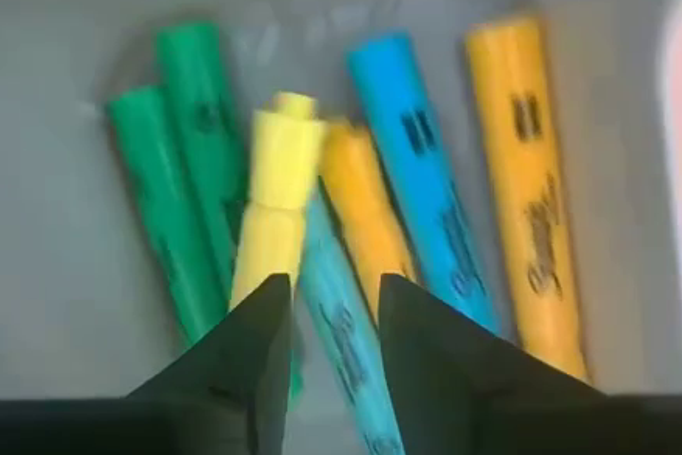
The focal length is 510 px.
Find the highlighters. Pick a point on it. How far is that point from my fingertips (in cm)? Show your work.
Where the fingertips would meet: pixel (338, 295), depth ≈ 10.9 cm
Highlighters: pixel (527, 222), depth ≈ 14.0 cm
Ahead = object depth - fingertip depth = 14.0 - 10.9 = 3.1 cm
Right of the fingertips ≈ 5.6 cm
Down from the fingertips ≈ -1.5 cm
Straight-line distance = sqrt(ahead^2 + right^2 + down^2) = sqrt(3.1^2 + 5.6^2 + (-1.5)^2) = 6.6 cm
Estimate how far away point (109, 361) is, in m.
0.147
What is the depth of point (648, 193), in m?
0.150
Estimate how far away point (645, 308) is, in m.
0.158
